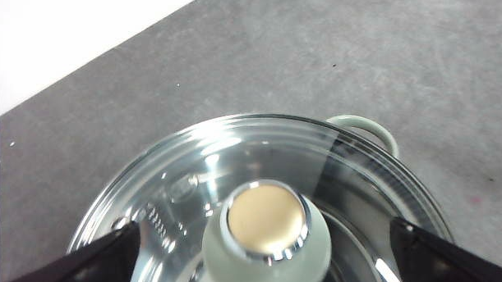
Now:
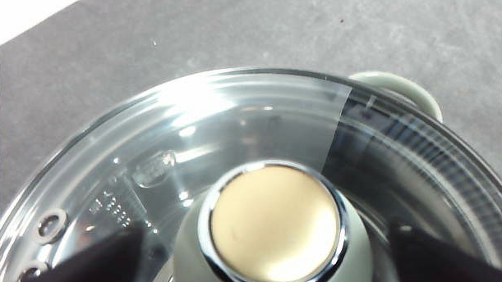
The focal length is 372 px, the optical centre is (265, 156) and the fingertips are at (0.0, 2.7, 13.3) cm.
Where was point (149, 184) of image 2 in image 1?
[179, 199]
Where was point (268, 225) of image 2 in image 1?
[262, 219]
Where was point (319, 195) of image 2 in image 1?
[293, 203]
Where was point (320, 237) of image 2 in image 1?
[293, 227]
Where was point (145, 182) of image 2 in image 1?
[176, 197]
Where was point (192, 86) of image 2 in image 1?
[212, 127]
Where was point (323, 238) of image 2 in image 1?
[295, 227]
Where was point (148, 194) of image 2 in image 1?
[179, 205]
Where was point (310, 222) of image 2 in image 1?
[287, 218]
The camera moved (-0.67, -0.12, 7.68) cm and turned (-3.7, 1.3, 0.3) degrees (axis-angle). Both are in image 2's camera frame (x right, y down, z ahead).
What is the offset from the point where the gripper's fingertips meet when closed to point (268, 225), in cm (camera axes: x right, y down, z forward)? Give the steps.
Match in image 1: (262, 219)
Lens distortion: small
Without the rotation = (262, 219) rotated by (3.7, -1.3, -0.3) degrees = (254, 195)
Parallax in y = 195 - 225 = -30 px
Pixels from centre = 195 - 156 = 39 px
Depth = (focal length * move down - pixels from centre * move ahead) / parallax = (372 * (-0.12) - 39 * 7.68) / (-30) = (-44.64 - 299.52) / (-30) = -344.16 / (-30) = 11.5 cm
Right of the camera = (x - centre x) * depth / focal length = (268 - 265) * 11.5 / 372 = 0.1 cm
Down from the camera = (y - centre y) * depth / focal length = (225 - 156) * 11.5 / 372 = 2.1 cm
Offset = (right, down, depth) - fingertips = (0.1, 2.1, 11.5) - (0.0, 2.7, 13.3) = (0.1, -0.6, -1.8) cm
Would the fingertips close on that exact spot? maybe
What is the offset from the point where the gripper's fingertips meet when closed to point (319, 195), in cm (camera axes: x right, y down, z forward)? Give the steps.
Match in image 1: (293, 203)
Lens distortion: small
Without the rotation = (293, 203) rotated by (3.7, -1.3, -0.3) degrees = (285, 179)
Parallax in x = 285 - 319 = -34 px
Pixels from centre = 285 - 265 = 20 px
Depth = (focal length * move right - pixels from centre * move ahead) / parallax = (372 * (-0.67) - 20 * 7.68) / (-34) = (-249.24 - 153.6) / (-34) = -402.84 / (-34) = 11.8 cm
Right of the camera = (x - centre x) * depth / focal length = (319 - 265) * 11.8 / 372 = 1.7 cm
Down from the camera = (y - centre y) * depth / focal length = (195 - 156) * 11.8 / 372 = 1.2 cm
Offset = (right, down, depth) - fingertips = (1.7, 1.2, 11.8) - (0.0, 2.7, 13.3) = (1.7, -1.5, -1.5) cm
Would the fingertips close on that exact spot? no
